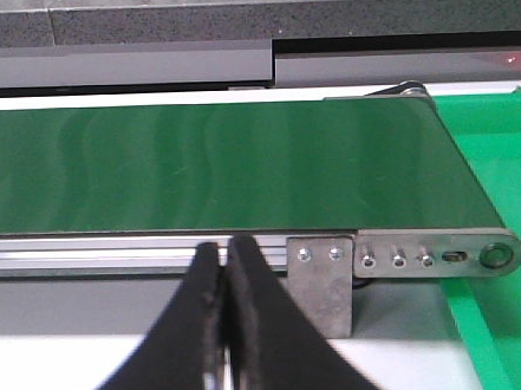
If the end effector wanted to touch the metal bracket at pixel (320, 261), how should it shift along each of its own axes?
right: 4.7 centimeters / down: 10.0 centimeters / forward: 15.7 centimeters
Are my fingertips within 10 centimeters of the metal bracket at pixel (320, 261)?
no
